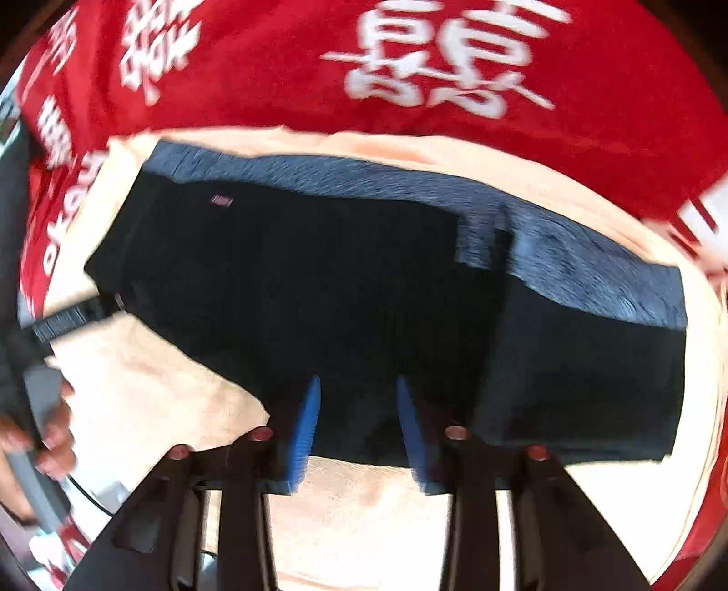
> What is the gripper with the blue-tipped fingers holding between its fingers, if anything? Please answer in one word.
Nothing
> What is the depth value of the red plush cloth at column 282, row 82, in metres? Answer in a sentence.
It's roughly 0.195m from the lens.
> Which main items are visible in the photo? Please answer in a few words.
Black garment with grey-blue band, cream cloth, red patterned cloth, gripper devices, part of a hand
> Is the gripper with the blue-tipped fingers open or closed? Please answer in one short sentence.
The gripper is open.
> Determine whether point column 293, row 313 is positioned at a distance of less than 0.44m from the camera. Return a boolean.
True
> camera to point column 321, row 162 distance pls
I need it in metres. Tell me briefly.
Estimated at 0.207m.
